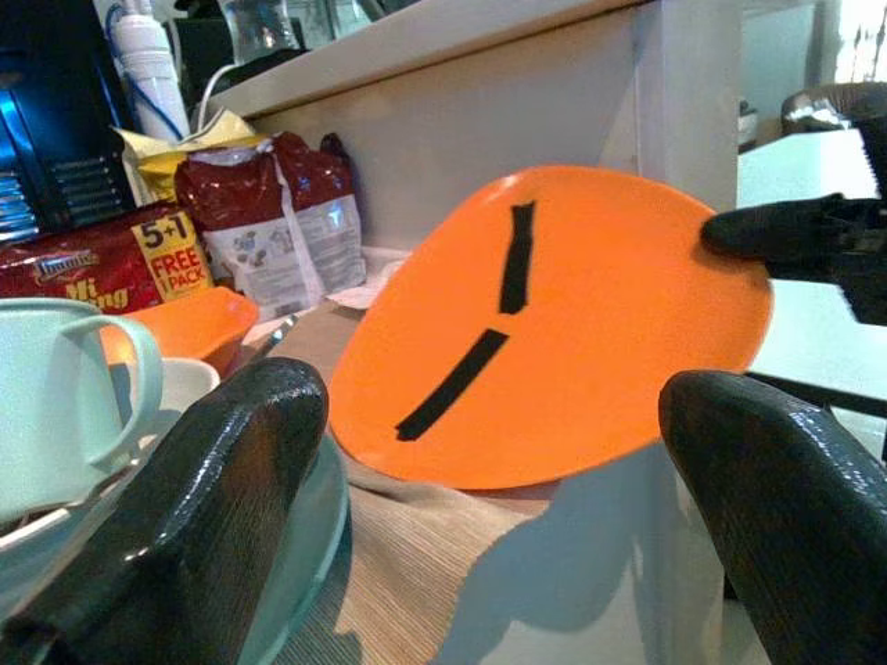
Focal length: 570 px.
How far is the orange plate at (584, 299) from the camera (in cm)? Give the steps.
Physical size: about 21.1 cm
Edges: (374, 467), (704, 205)
Apparent size = sqrt((704 - 374)^2 + (467 - 205)^2) = 421 px
Depth = focal length * physical size / apparent size = 570 * 21.1 / 421 = 28.6 cm
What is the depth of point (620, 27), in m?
0.336
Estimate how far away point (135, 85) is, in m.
0.682
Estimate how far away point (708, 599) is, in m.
0.560
